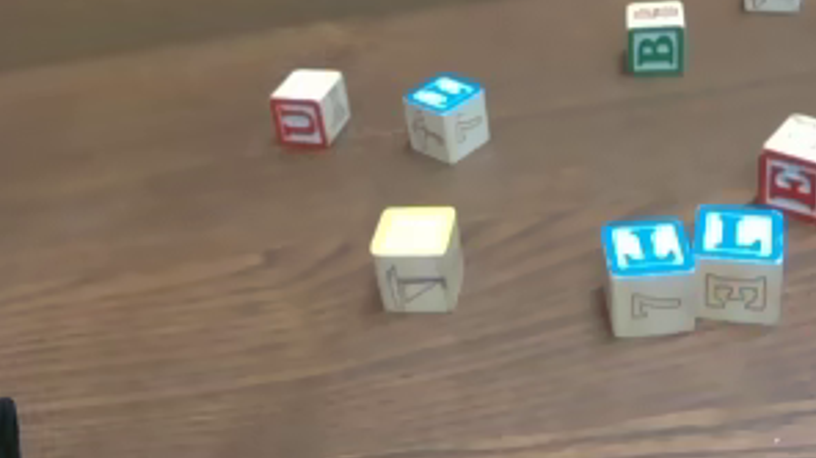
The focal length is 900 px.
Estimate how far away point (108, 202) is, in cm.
46.3
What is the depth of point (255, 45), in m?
0.610
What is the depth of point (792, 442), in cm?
27.5
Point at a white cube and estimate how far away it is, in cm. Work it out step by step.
Position in the image: (417, 246)
Edge pixels: (417, 208), (417, 310)
Apparent size = 310 − 208 = 102 px
Actual size ≈ 4.0 cm
Distance from the camera = focal length × actual size ÷ apparent size = 900 × 4.0 ÷ 102 = 35.3 cm
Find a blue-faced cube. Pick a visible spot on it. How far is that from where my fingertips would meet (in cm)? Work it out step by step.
Where the fingertips would meet: pixel (407, 446), depth ≈ 9.5 cm
Blue-faced cube: pixel (654, 291), depth ≈ 31.2 cm
Forward = object depth − fingertip depth = 31.2 − 9.5 = 21.7 cm
Right of the fingertips ≈ 8.4 cm
Down from the fingertips ≈ 2.3 cm
Distance = √(forward² + right² + down²) = √(21.7² + 8.4² + 2.3²) = 23.4 cm
